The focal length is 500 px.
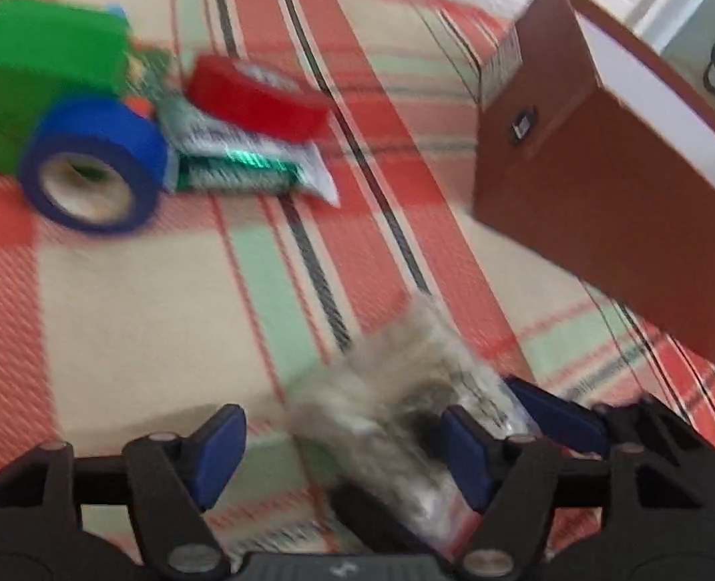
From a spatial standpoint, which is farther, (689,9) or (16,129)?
(689,9)

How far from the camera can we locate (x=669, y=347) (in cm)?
28.5

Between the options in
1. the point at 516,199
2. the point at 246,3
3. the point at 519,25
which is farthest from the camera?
the point at 519,25

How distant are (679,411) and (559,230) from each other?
0.445 ft

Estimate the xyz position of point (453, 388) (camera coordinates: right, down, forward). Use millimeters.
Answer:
(31, 31, 157)

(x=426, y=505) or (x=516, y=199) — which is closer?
(x=426, y=505)

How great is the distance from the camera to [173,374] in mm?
157

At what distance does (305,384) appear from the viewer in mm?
170

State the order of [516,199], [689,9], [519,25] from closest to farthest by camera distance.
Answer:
[516,199] < [519,25] < [689,9]

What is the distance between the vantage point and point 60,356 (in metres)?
0.142

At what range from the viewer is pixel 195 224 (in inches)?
7.54

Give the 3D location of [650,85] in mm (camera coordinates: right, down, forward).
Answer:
(236, -164, 324)

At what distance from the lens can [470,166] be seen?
28.6cm

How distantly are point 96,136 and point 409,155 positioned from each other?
0.571 ft

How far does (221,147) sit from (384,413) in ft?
0.392

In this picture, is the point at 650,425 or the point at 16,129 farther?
the point at 650,425

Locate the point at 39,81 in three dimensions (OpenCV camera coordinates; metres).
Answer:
(-0.104, -0.070, 0.129)

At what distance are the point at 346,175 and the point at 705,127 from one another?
0.331 m

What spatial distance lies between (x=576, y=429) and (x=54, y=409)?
0.190 meters

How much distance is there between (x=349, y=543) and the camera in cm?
15.0

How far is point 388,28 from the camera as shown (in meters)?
0.331

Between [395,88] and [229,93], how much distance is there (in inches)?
5.44

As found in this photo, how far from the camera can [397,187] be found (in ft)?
0.822
